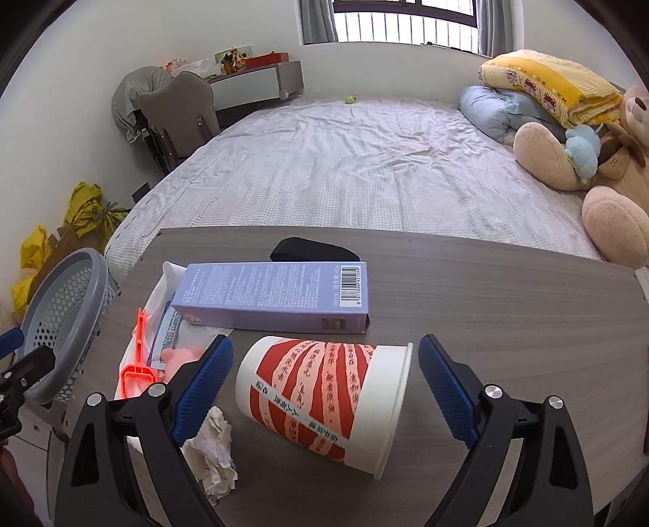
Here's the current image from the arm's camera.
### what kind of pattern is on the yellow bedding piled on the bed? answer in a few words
white checks or grid

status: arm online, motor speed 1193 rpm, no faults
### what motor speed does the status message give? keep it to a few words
1193 rpm

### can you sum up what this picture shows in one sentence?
a two-jawed gripper reaches toward a paper cup lying on its side on a grey table, with a box and some clutter nearby and a bed with a big plush toy in the background.

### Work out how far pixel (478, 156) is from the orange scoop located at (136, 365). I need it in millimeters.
896

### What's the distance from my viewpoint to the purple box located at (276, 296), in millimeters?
168

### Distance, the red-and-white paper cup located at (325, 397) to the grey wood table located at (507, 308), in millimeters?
180

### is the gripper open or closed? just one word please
open

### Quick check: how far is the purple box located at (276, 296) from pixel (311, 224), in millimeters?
266

